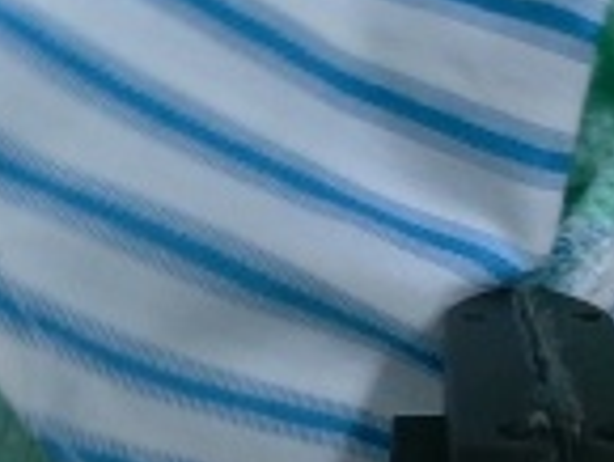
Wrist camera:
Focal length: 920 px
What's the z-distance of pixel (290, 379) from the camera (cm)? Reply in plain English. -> I'd say 9.8 cm.
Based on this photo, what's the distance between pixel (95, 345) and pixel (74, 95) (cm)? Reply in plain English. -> Around 3.0 cm, point to point.
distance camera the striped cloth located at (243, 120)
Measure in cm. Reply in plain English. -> It's about 11.1 cm away.
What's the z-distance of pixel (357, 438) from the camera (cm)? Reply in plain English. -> Approximately 9.5 cm.
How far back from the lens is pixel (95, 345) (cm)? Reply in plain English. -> 10.0 cm, roughly.
